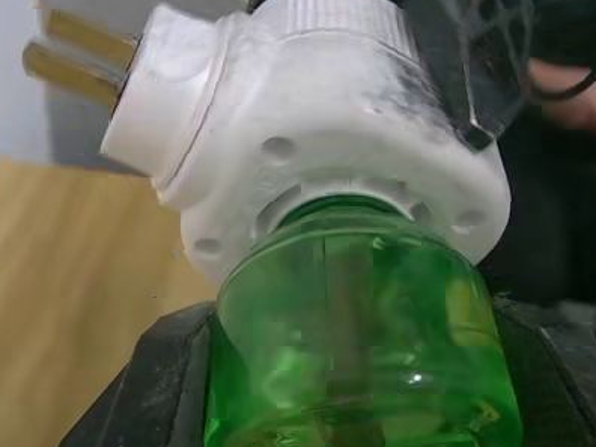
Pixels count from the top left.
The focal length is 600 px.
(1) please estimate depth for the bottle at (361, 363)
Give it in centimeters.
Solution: 6.8
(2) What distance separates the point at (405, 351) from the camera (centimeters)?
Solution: 6.9
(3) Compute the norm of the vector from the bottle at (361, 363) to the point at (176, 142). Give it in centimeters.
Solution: 4.8
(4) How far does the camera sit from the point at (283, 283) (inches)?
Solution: 3.1
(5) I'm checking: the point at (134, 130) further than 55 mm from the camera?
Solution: yep
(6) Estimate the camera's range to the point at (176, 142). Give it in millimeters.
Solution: 95
